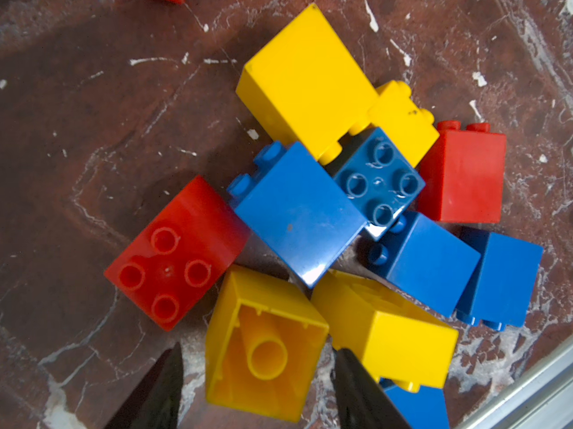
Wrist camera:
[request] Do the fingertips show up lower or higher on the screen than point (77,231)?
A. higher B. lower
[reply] B
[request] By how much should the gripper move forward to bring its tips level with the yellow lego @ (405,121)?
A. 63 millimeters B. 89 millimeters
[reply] A
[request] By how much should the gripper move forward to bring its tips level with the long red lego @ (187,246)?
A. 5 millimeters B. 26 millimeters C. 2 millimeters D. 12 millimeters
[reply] B
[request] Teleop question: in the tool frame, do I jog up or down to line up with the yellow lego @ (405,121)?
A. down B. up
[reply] B
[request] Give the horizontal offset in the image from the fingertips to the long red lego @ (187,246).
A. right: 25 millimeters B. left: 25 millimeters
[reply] B
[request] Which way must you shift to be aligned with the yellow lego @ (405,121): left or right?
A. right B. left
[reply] A
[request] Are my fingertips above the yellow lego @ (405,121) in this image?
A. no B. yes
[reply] A
